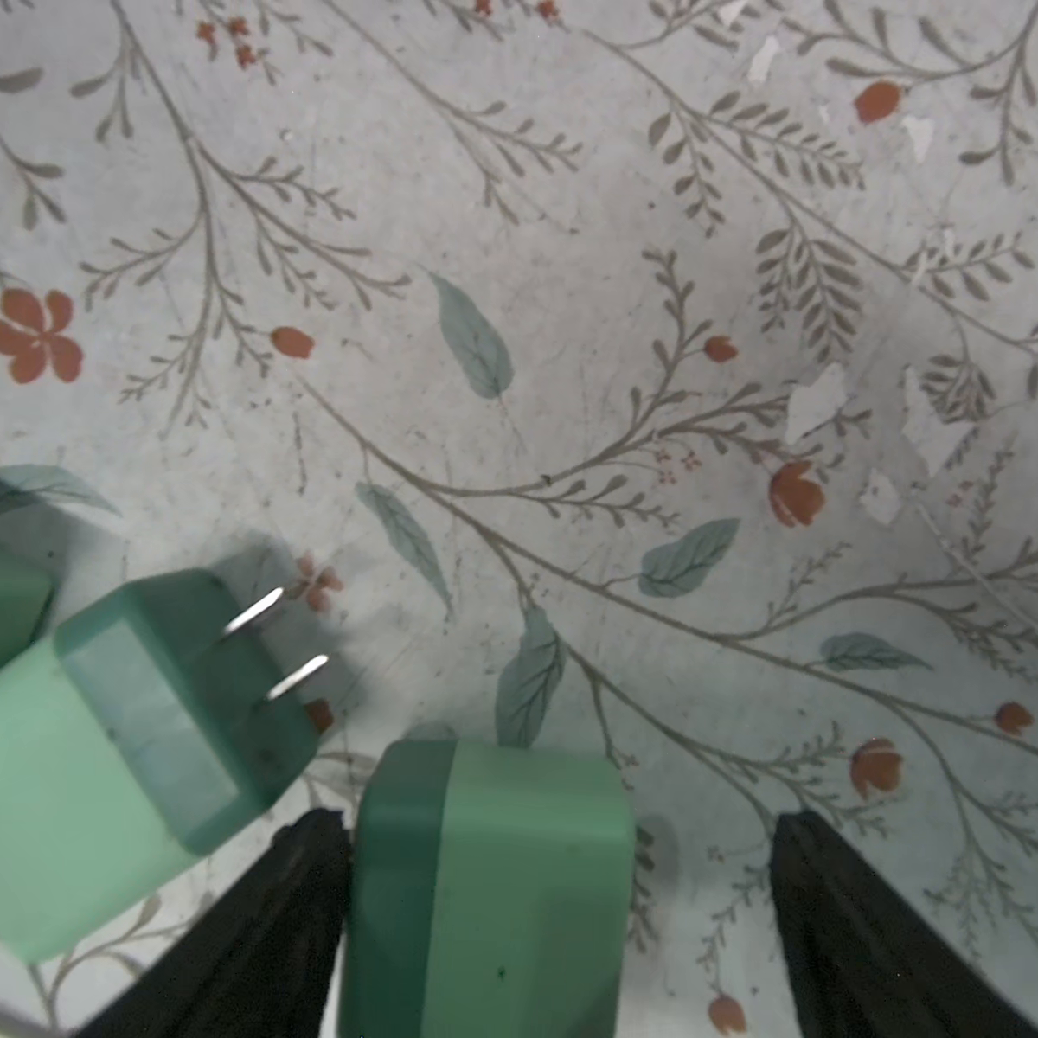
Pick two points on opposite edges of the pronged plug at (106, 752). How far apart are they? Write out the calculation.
Real size ~ 3.9 cm
Edges: (33, 647), (187, 869)
Size in pixels = sqrt((187 - 33)**2 + (869 - 647)**2) = 270 px
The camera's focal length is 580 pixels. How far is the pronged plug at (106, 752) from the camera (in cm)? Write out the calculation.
Distance = focal length * real size / size in pixels = 580 * 3.9 / 270 = 8.4 cm
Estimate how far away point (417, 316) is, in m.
0.12
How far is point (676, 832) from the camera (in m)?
0.12
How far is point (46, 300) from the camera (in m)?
0.11
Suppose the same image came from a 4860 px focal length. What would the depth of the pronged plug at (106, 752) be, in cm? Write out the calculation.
Distance = focal length * real size / size in pixels = 4860 * 3.9 / 270 = 70.2 cm
